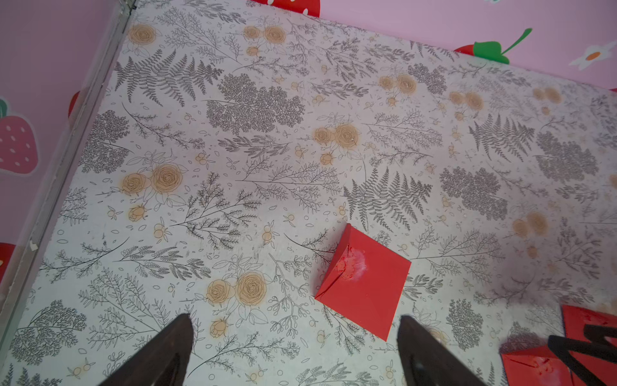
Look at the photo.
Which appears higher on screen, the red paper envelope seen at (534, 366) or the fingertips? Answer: The fingertips are higher in the camera image.
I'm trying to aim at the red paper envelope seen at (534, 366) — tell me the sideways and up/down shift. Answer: 0.310 meters to the right and 0.223 meters down, roughly.
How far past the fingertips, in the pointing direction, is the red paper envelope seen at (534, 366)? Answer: Roughly 0.099 meters ahead of the tips.
